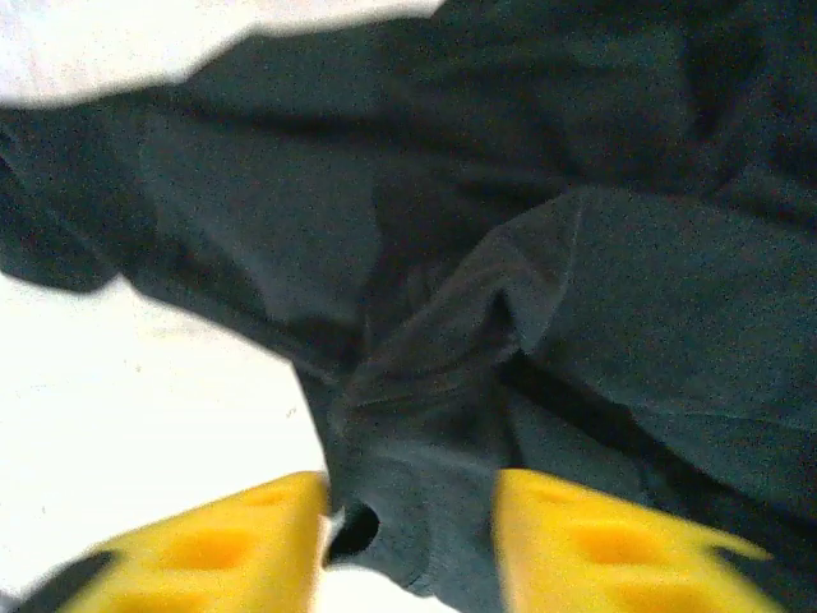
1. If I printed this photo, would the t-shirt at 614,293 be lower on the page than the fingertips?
No
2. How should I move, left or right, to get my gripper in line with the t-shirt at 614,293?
Right
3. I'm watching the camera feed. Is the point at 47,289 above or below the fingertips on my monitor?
Above
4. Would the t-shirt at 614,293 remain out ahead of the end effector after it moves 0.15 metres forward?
No
